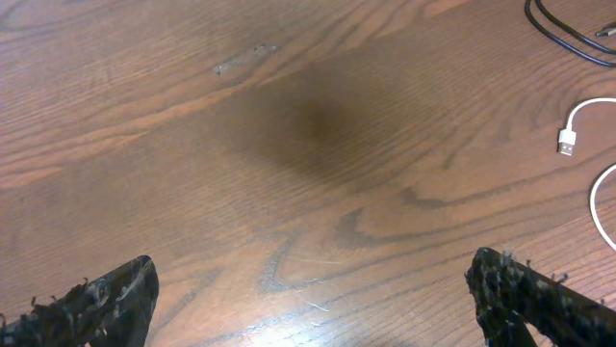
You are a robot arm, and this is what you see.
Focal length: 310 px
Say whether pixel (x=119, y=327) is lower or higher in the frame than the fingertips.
lower
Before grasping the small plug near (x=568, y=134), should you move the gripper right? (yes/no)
yes
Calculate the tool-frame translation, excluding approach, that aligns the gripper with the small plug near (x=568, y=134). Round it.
0.28 meters right, 0.03 meters down
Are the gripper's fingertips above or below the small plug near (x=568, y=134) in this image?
below
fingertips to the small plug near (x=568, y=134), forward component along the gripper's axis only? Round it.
0.25 meters
